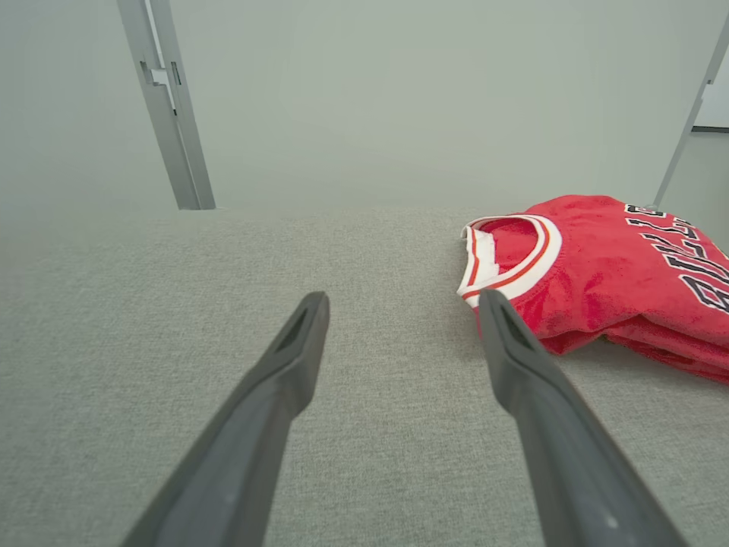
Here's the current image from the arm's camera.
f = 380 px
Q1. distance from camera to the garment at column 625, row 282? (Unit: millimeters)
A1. Around 215 mm

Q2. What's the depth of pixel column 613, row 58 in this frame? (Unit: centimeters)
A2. Around 59.3 cm

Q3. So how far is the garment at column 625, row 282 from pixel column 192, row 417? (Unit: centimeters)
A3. Around 26.3 cm

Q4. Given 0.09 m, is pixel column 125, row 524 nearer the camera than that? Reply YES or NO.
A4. NO

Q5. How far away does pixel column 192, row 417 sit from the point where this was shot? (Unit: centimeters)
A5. Around 21.3 cm

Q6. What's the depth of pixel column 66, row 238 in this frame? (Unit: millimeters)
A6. Around 404 mm

